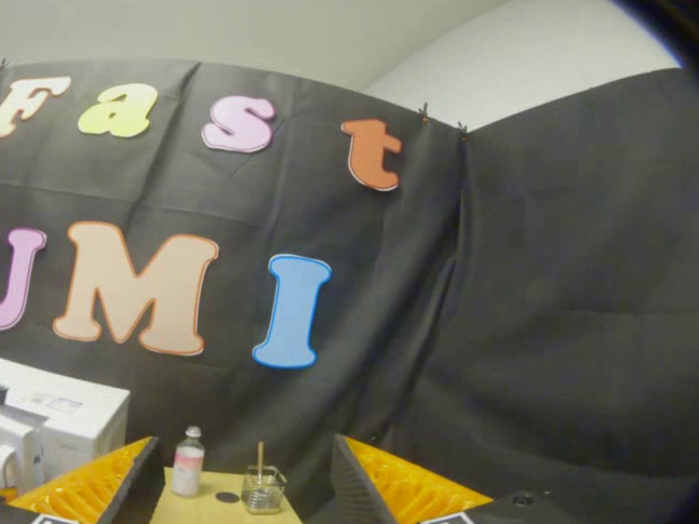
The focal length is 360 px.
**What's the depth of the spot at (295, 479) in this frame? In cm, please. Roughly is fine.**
76 centimeters

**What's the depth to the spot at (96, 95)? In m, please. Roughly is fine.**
0.71 meters

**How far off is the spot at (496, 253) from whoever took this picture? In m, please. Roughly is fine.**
0.91 meters

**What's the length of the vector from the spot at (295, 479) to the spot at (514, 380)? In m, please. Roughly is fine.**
0.64 meters

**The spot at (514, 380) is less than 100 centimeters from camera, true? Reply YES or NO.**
YES

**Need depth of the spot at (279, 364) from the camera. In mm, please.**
794 millimeters

